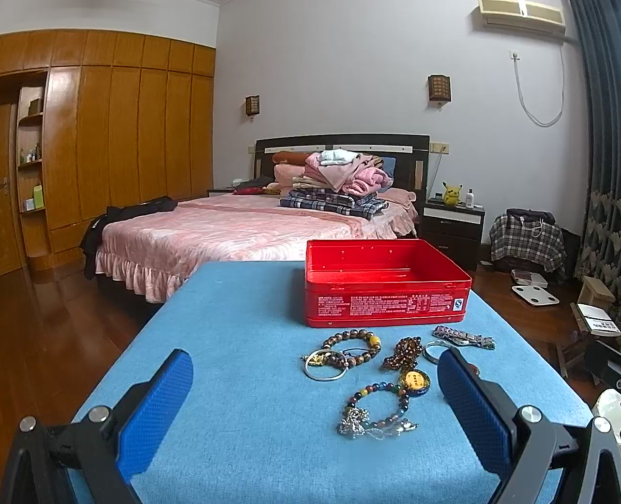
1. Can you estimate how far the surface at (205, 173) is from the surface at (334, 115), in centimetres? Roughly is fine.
My estimate is 192 cm.
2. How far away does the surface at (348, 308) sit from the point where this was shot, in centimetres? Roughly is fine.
I'd say 39 cm.
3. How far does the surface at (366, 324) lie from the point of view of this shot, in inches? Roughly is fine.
Around 16 in.
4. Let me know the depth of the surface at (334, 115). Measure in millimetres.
2720 mm from the camera.
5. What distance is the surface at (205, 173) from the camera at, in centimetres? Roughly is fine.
I'd estimate 371 cm.
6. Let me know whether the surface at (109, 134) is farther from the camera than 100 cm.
Yes
